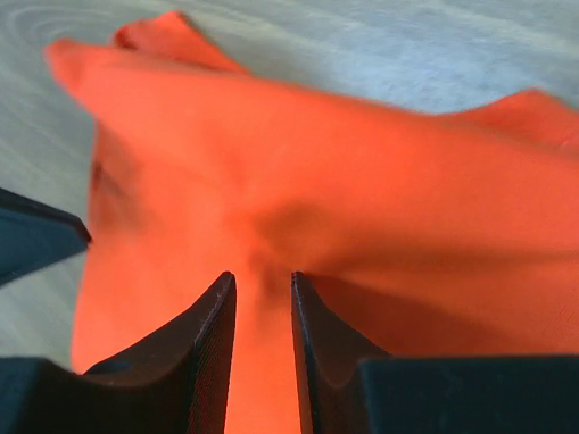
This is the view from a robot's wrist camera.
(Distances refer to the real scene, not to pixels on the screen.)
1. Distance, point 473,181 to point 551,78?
The distance from point 473,181 to point 551,78 is 39 millimeters.
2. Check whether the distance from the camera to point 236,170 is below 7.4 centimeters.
no
